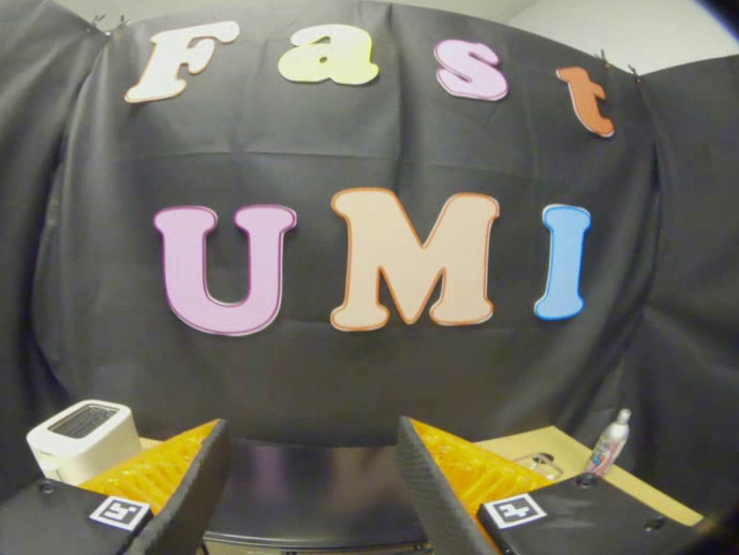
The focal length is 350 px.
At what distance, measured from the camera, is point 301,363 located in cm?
68.1

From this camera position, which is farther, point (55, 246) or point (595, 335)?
point (595, 335)

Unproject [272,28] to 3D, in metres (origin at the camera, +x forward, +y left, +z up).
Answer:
(0.634, 0.208, 0.715)

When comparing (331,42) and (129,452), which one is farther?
(331,42)

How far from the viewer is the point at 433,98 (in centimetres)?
70.0

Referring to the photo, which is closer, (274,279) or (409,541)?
(409,541)

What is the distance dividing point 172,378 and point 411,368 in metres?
0.515

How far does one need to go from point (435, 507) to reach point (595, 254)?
3.048ft

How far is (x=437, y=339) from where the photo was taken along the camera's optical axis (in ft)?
2.375

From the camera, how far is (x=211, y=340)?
2.135 ft

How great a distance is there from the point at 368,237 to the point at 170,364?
20.34 inches

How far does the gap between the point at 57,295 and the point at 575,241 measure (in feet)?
4.150

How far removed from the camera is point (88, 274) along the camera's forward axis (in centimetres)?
59.4

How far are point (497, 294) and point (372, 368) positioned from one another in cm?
32.7

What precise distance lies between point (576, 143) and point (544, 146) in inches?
5.18

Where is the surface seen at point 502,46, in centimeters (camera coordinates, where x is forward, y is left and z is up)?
(72.8, -40.5, 73.9)

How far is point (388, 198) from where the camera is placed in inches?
27.21

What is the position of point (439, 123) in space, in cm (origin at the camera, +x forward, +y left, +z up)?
(70.5, -16.5, 38.9)

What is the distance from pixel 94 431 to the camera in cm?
36.1

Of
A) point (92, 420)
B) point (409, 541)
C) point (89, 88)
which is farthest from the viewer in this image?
point (89, 88)

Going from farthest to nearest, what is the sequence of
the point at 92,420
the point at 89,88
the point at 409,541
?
the point at 89,88 > the point at 92,420 > the point at 409,541

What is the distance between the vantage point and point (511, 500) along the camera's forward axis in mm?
67

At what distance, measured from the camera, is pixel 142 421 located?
624mm
